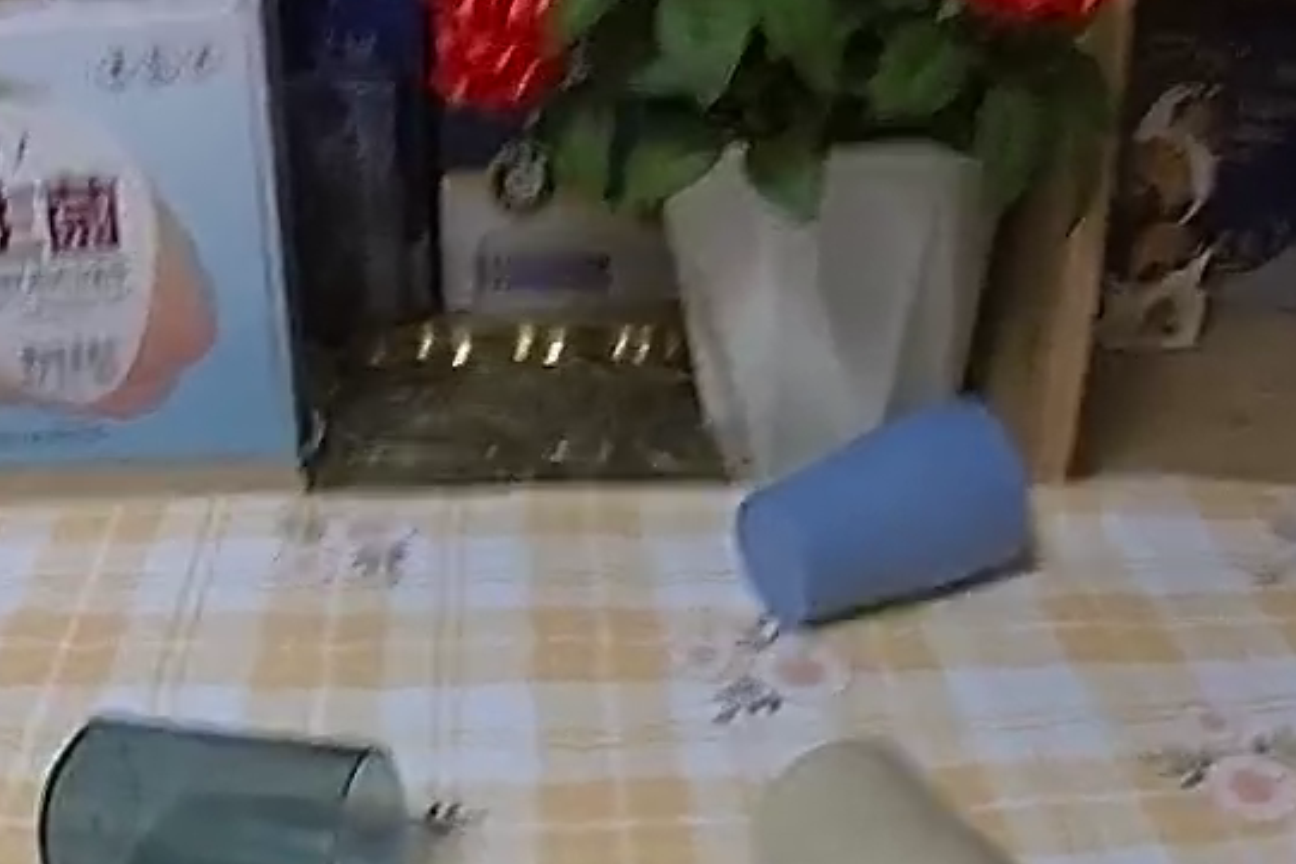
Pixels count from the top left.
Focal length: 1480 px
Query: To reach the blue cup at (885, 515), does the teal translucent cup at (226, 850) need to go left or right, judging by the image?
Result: Right
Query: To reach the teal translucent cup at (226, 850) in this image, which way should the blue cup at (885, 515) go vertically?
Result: Down
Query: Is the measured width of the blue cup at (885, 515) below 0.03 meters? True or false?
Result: False
